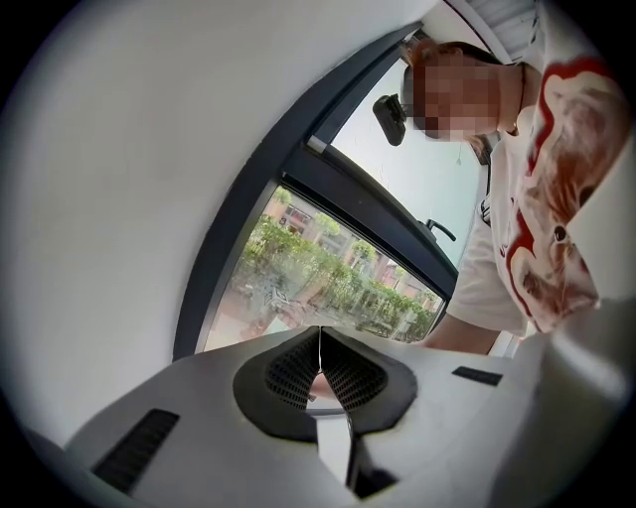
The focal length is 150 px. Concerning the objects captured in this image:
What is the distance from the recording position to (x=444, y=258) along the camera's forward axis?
396 mm

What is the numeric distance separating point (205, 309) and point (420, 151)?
69.7cm

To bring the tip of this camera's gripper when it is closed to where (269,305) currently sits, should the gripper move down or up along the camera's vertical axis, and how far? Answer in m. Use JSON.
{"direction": "down", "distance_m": 0.086}

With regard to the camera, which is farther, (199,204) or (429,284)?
(429,284)

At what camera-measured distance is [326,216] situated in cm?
36.7

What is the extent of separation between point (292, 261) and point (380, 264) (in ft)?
0.866

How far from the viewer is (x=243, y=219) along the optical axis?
19.1 cm

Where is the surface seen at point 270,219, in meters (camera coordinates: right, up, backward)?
(-0.110, 0.076, -0.336)

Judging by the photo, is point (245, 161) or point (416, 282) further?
point (416, 282)

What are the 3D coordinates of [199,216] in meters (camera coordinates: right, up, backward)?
(-0.158, 0.047, -0.167)

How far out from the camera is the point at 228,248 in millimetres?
191

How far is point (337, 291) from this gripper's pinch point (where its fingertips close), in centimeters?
32.8

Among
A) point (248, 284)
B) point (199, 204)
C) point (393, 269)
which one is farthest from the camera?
point (393, 269)

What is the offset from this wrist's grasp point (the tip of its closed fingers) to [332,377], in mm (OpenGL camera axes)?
(3, -39, 18)

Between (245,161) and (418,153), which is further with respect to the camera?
(418,153)

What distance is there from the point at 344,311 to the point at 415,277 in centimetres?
29.1

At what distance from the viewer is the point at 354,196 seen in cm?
28.3

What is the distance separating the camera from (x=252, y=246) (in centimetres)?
33.5

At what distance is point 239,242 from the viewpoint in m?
0.229

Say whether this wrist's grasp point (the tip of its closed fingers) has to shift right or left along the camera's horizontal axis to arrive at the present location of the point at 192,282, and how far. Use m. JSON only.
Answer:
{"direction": "left", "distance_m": 0.193}

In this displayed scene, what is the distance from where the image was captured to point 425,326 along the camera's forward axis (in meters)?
0.596

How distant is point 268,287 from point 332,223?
22.9 centimetres

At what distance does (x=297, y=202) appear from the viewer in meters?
0.343

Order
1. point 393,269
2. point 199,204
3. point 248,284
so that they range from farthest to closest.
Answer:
point 393,269 > point 248,284 > point 199,204

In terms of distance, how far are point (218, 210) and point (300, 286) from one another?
274mm

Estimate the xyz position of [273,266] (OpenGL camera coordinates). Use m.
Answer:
(-0.110, -0.035, -0.363)

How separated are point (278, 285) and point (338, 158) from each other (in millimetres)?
320
